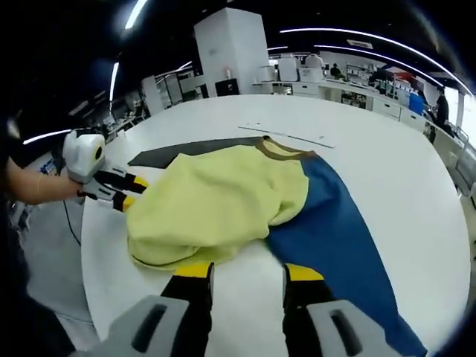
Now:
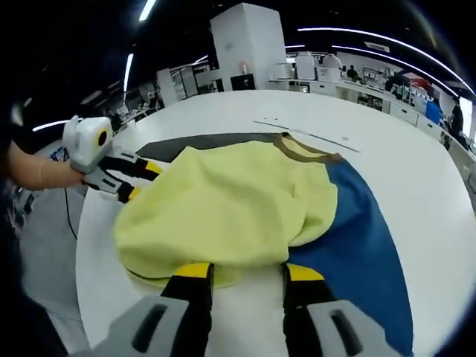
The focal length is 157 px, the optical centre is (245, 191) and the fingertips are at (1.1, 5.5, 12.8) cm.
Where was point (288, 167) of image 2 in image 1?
[268, 166]
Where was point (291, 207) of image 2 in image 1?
[269, 196]
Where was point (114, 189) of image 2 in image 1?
[110, 196]
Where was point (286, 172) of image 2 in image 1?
[266, 170]
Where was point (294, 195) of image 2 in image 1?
[272, 188]
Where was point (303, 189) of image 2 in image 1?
[280, 182]
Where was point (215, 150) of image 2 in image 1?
[204, 155]
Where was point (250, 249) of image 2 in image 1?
[239, 231]
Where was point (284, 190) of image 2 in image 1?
[264, 184]
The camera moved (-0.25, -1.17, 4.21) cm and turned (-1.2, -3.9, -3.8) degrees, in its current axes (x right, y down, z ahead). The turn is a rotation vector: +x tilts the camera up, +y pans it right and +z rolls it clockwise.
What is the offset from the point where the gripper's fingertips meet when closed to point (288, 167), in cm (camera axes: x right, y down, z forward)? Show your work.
In image 1: (268, 166)
Lens distortion: small
With the camera's turn undone = (268, 166) rotated by (1.2, 3.9, 3.8) degrees = (281, 164)
Shift in x = 281 - 288 = -7 px, too small to triangulate
Depth ≈ 22.1 cm
Right of the camera ≈ 6.2 cm
Down from the camera ≈ -3.5 cm
From the fingertips = (right, down, depth) - fingertips = (6.2, -3.5, 22.1) - (1.1, 5.5, 12.8) = (5.1, -9.0, 9.3) cm
Would the fingertips close on that exact spot? no
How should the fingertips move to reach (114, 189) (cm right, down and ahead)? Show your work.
In image 1: (110, 196)
Lens distortion: too large to triangulate
Depth ≈ 16.5 cm
Right of the camera ≈ -18.5 cm
Down from the camera ≈ -0.3 cm
From the fingertips = (right, down, depth) - fingertips = (-18.5, -0.3, 16.5) - (1.1, 5.5, 12.8) = (-19.6, -5.8, 3.7) cm
Would the fingertips close on that exact spot? no
